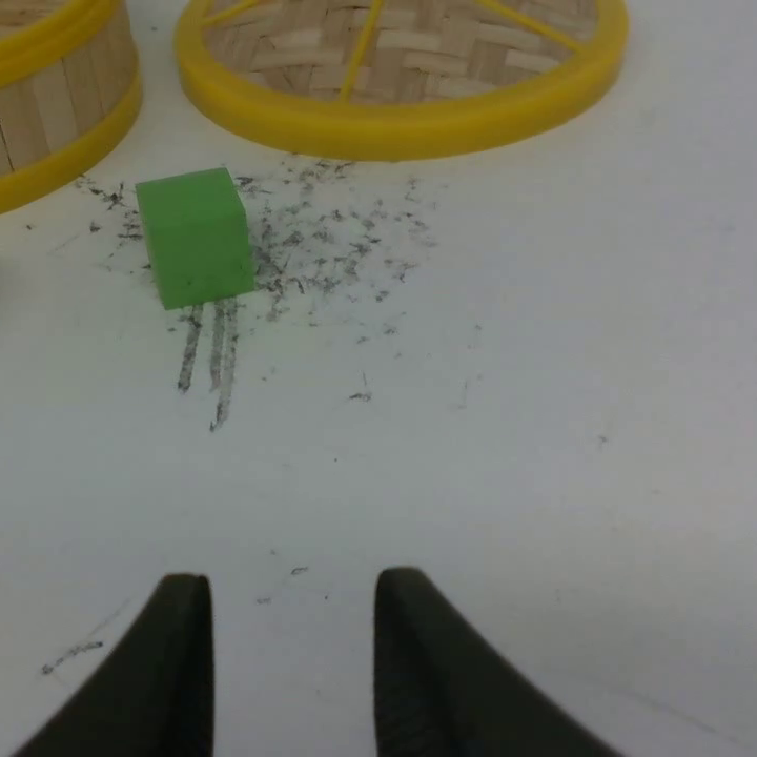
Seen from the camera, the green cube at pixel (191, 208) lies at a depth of thirty-four centimetres.
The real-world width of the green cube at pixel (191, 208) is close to four centimetres.
